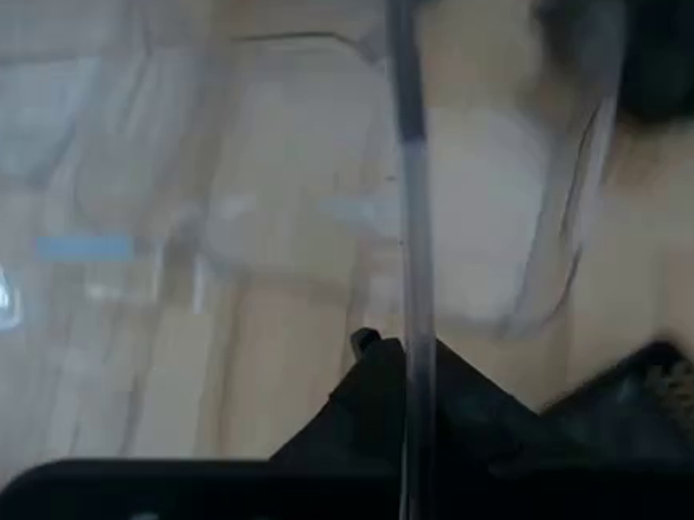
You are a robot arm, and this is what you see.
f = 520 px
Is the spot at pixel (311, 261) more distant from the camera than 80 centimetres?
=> No
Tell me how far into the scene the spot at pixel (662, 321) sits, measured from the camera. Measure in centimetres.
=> 30
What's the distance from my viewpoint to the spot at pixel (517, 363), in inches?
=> 12
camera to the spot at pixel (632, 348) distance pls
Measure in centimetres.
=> 30
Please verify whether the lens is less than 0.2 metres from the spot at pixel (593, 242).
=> No
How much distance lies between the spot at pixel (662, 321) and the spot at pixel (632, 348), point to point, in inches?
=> 1
